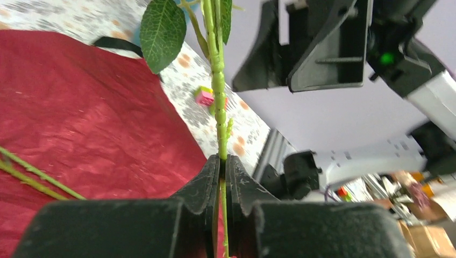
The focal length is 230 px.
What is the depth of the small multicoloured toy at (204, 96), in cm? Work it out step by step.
Real size ≈ 4.9 cm
Endpoints: (204, 86), (204, 105)
Apparent size = 105 - 86 = 19 px
Depth = focal length · real size / apparent size = 230 · 4.9 / 19 = 59.3 cm
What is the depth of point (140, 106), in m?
0.456
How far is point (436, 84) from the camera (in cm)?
31.7
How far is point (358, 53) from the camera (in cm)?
19.8
